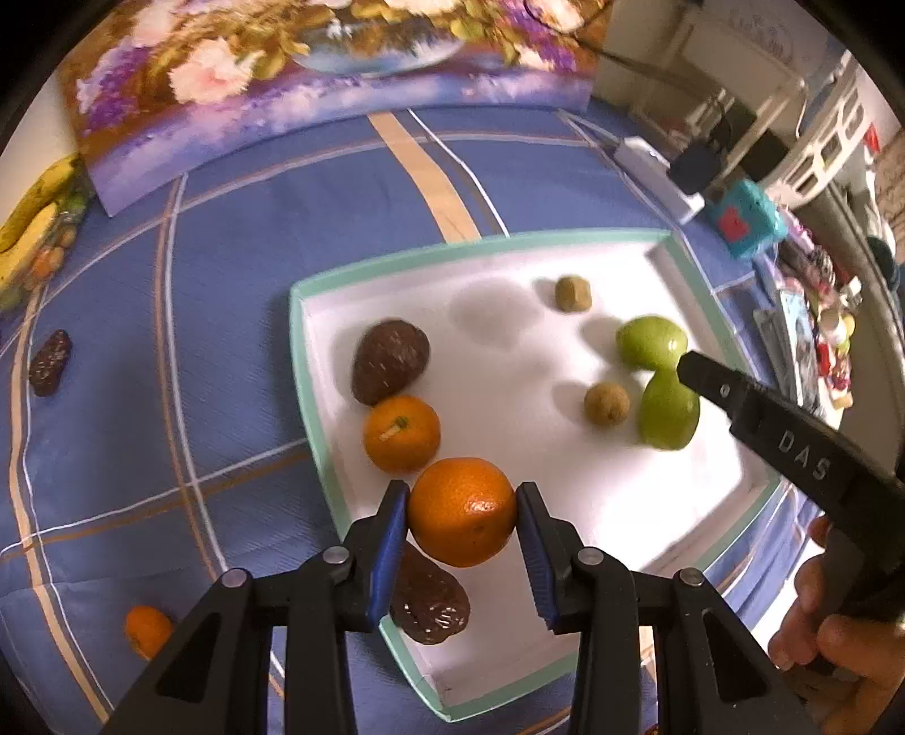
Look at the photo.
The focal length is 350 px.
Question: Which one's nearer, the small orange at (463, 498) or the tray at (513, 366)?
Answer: small orange

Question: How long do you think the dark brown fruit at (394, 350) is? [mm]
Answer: 44

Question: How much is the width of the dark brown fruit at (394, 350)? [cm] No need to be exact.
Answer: 3

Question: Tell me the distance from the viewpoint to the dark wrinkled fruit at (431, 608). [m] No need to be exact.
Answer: 0.13

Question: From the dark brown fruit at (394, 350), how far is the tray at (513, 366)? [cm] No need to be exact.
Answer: 7

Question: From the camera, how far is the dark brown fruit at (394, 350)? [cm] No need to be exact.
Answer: 16

